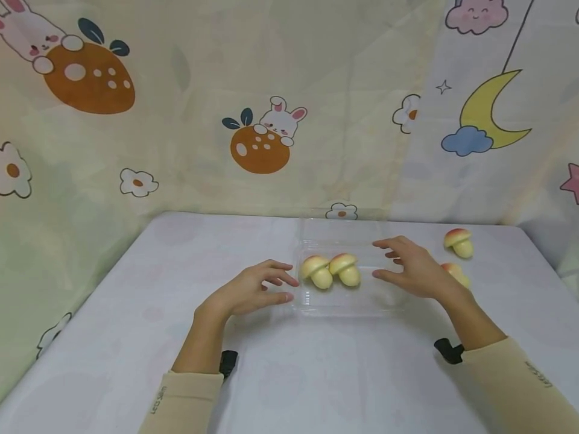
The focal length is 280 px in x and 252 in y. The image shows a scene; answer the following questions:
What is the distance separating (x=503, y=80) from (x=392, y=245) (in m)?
0.40

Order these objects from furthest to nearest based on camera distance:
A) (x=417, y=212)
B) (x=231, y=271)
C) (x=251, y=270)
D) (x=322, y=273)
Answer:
(x=417, y=212), (x=231, y=271), (x=322, y=273), (x=251, y=270)

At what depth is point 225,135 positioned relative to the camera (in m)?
0.63

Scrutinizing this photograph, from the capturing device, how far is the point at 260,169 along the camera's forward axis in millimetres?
672

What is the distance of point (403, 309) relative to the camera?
1.718 feet

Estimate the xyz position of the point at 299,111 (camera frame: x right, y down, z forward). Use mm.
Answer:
(22, -233, 559)

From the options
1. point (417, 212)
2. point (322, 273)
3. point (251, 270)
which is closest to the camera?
point (251, 270)

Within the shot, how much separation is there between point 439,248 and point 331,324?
353mm

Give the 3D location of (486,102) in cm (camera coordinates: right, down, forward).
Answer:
(38.6, -25.2, 50.9)

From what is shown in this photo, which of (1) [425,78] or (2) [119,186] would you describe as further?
(2) [119,186]

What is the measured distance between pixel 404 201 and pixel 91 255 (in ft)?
2.37

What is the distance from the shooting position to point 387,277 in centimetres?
45.3

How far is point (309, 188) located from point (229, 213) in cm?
23.7

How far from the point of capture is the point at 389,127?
0.58 metres

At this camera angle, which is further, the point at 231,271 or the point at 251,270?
the point at 231,271

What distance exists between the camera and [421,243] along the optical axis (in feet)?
2.21

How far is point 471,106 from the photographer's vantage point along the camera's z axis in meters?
0.52

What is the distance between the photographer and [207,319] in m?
0.42

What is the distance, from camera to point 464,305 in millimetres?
371

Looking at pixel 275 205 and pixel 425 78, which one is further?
pixel 275 205

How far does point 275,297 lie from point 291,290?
0.350 ft

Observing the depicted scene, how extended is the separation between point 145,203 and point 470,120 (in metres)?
0.79

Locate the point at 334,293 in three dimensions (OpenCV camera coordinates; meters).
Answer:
(0.094, 0.178, 0.580)
